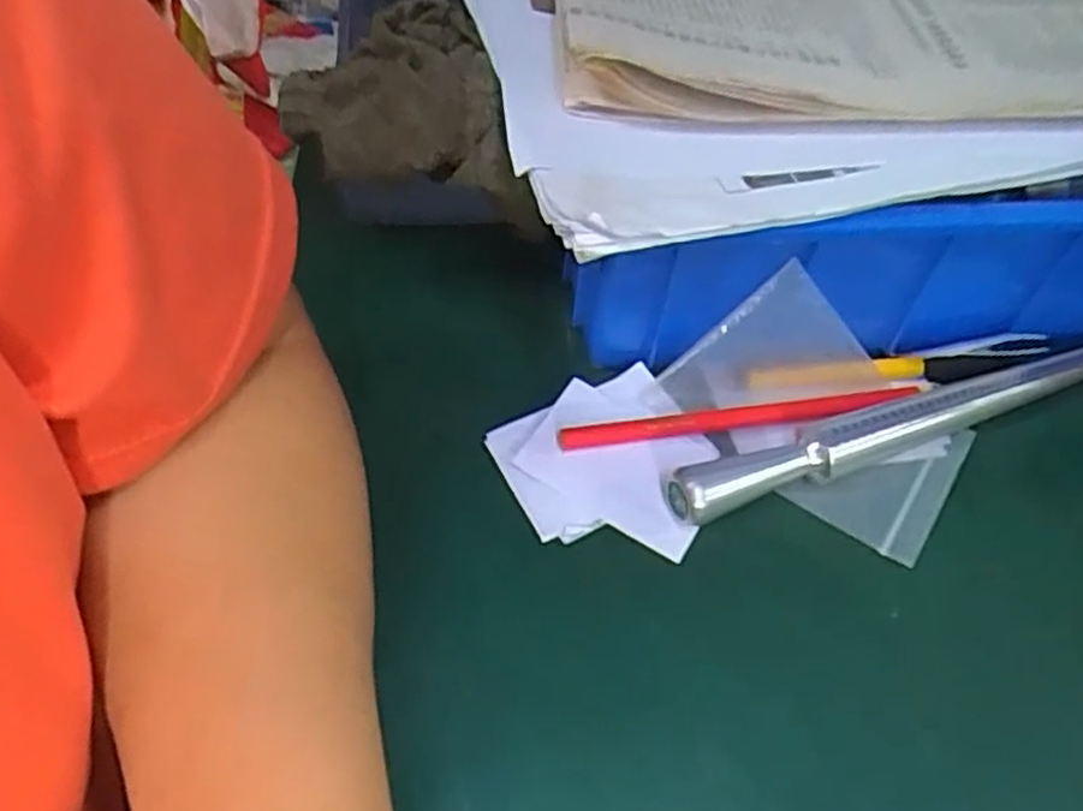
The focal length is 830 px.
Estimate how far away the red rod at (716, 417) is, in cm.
33.8
